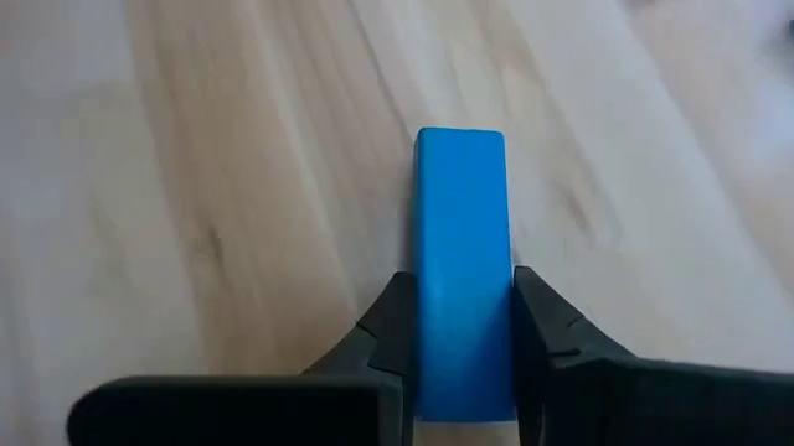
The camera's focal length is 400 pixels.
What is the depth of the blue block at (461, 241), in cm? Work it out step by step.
True size ≈ 7.4 cm
Opposite edges: (458, 131), (466, 422)
Size in pixels = sqrt((466 - 458)^2 + (422 - 131)^2) = 291 px
Depth = focal length * true size / size in pixels = 400 * 7.4 / 291 = 10.2 cm
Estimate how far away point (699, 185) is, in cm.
13.8
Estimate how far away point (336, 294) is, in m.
0.12
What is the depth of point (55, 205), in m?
0.12
